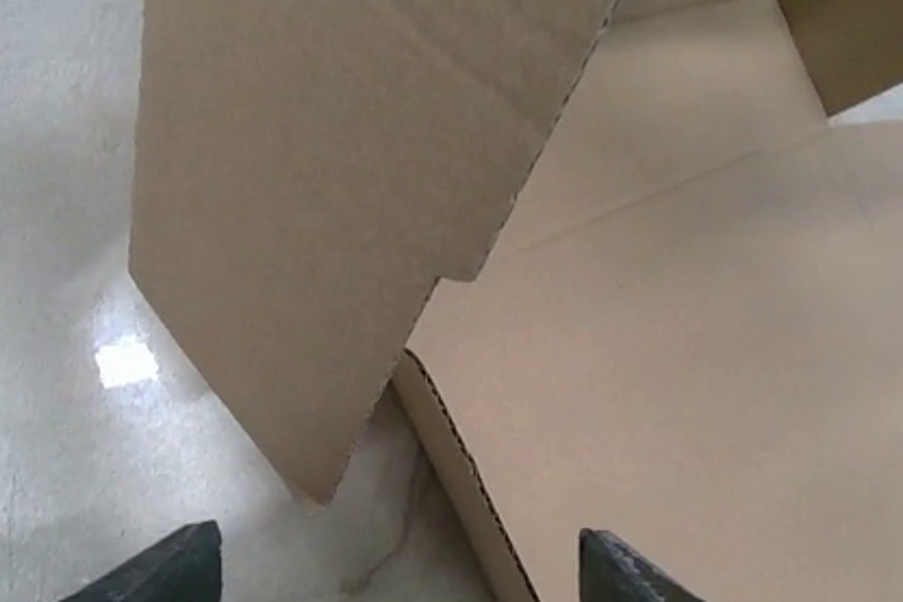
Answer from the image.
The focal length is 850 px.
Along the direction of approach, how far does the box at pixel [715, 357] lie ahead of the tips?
11.4 cm.

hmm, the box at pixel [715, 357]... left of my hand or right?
Right.

